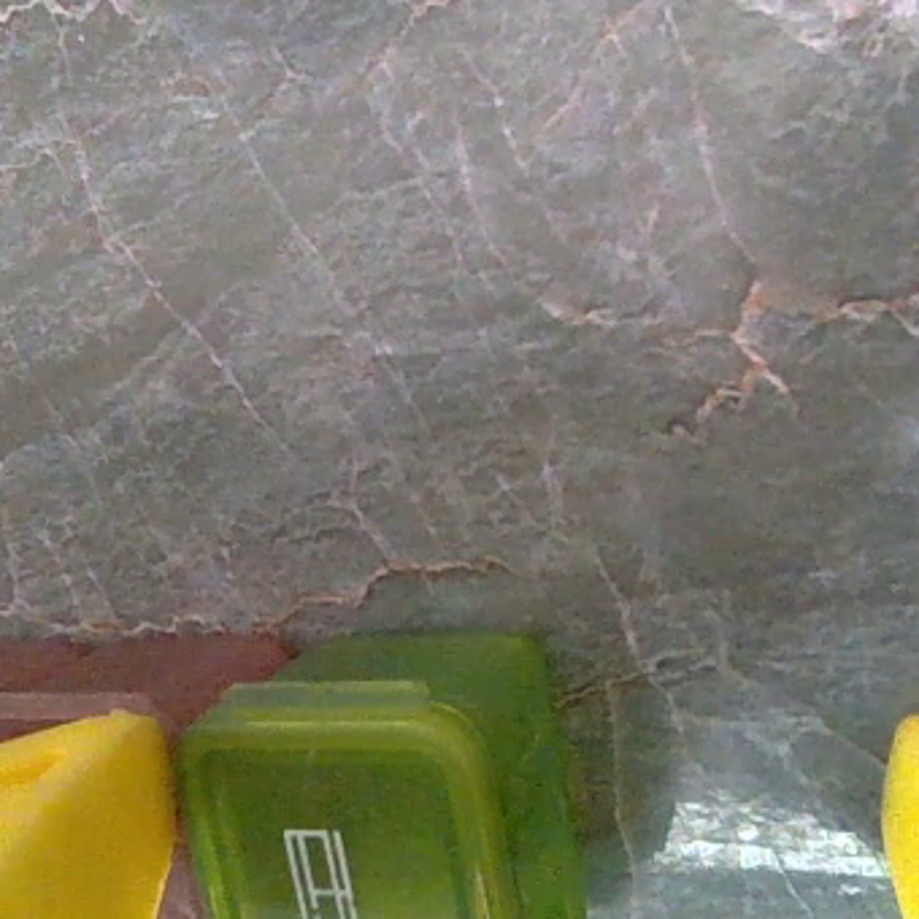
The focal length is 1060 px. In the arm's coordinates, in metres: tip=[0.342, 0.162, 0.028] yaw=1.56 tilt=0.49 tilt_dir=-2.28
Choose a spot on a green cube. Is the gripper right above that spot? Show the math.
Green cube: at (379, 790)
Where the gripper would land: (528, 767)
Gap right in the picture ≈ -0.009 m
Gap up in the picture ≈ 0.002 m
Picture right, in the arm's axes = (cos(yaw), sin(yaw)) = (cos(1.56), sin(1.56)) = (0.011, 1.000)
Picture up, in the arm's axes = (-sin(yaw), cos(yaw)) = (-1.000, 0.011)
Move = gap right × picture right + gap up × picture up = -0.009 × (0.011, 1.000) + 0.002 × (-1.000, 0.011) = (-0.002, -0.009) m
Target = tip + move = (0.342, 0.162) + (-0.002, -0.009) = (0.340, 0.153) m
Length of the move = √((-0.002)² + (-0.009)²) = 0.009 m
Lined up (within 0.02 m)? 0.009 < 0.02, so yes
